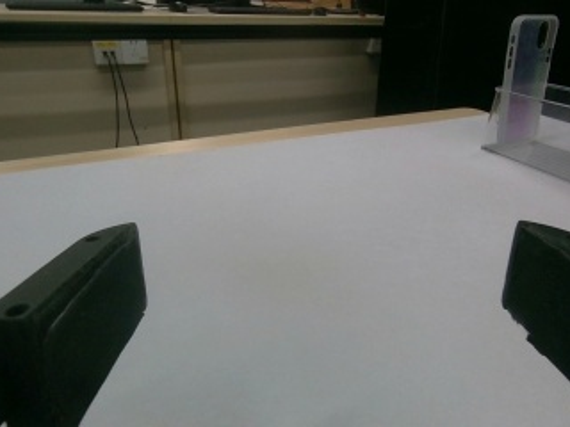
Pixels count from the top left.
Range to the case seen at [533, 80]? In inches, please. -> Approx. 17.7 in
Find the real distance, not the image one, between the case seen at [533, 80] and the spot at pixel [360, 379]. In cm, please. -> Approx. 43.4 cm
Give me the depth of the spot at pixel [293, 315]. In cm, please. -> Approx. 22.2 cm
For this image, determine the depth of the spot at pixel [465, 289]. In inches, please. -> Approx. 9.8 in
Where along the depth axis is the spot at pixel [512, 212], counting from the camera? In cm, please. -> Approx. 33.7 cm
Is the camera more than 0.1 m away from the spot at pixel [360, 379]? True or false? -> True
